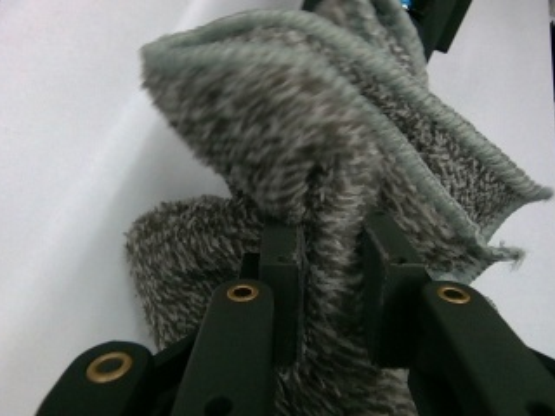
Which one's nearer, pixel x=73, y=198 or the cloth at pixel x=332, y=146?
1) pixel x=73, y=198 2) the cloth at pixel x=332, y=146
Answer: 2) the cloth at pixel x=332, y=146
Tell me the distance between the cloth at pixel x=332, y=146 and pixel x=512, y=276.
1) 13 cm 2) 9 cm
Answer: 1) 13 cm
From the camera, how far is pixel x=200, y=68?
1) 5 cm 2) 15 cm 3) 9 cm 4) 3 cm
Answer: 3) 9 cm
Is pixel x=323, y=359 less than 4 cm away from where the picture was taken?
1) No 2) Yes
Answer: 1) No
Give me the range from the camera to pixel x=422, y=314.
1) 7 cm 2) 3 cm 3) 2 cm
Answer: 1) 7 cm
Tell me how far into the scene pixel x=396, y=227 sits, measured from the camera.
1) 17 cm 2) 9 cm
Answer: 2) 9 cm
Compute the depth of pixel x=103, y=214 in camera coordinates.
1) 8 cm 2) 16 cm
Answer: 2) 16 cm
